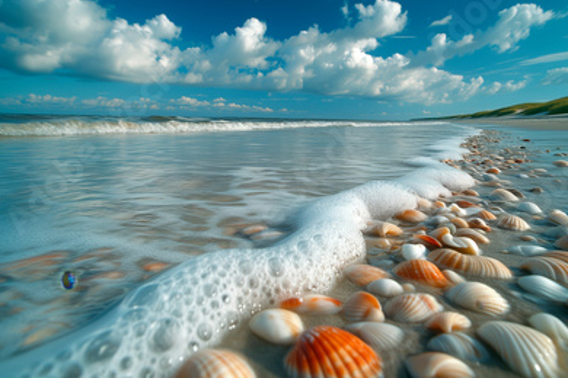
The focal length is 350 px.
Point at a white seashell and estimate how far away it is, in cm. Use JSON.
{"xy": [478, 298], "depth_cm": 23.8}
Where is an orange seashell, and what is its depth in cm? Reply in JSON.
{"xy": [421, 272], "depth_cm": 27.2}
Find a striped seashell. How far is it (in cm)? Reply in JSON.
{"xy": [559, 272], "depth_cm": 26.7}
